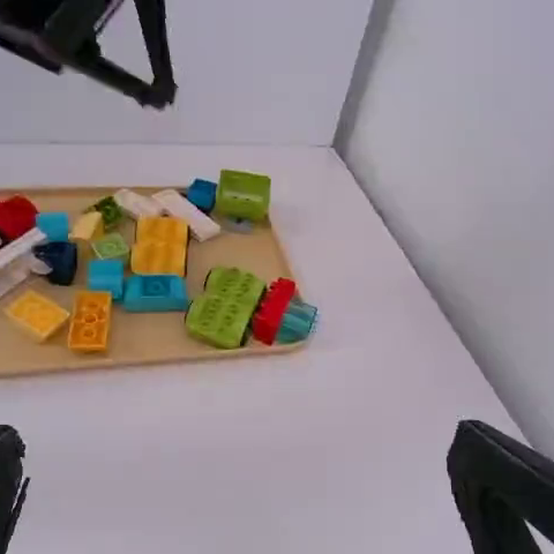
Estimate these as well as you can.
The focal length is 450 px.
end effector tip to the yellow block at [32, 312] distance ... 361 millimeters
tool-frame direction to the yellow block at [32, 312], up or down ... down
